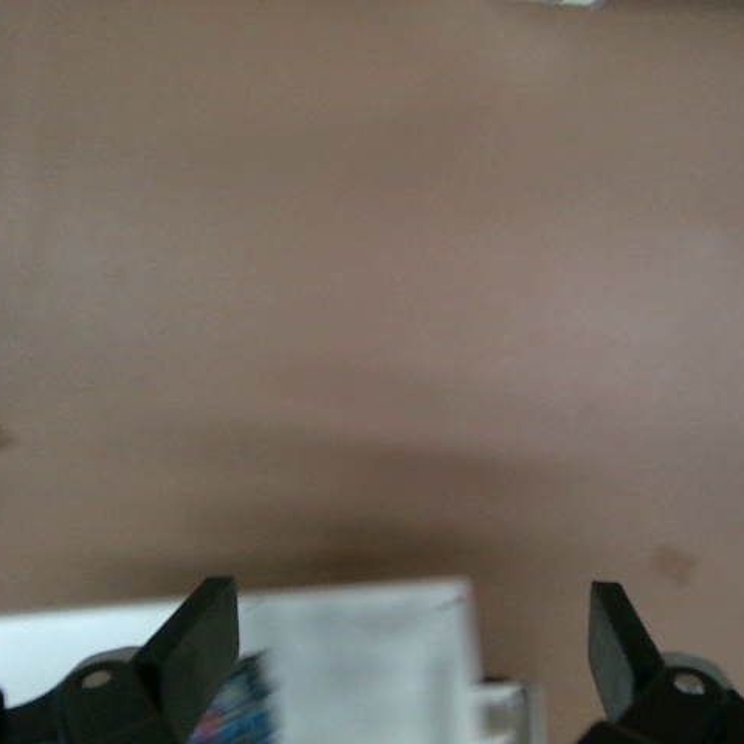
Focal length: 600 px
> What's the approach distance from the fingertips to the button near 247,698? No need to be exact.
8 centimetres.
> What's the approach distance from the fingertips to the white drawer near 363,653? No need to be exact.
8 centimetres.
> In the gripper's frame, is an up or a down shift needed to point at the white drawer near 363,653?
Down.
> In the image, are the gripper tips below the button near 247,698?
No.
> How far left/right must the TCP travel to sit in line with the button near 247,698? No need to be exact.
Left by 8 centimetres.
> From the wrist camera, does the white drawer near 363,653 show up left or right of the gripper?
Left.
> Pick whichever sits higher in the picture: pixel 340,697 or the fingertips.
The fingertips.
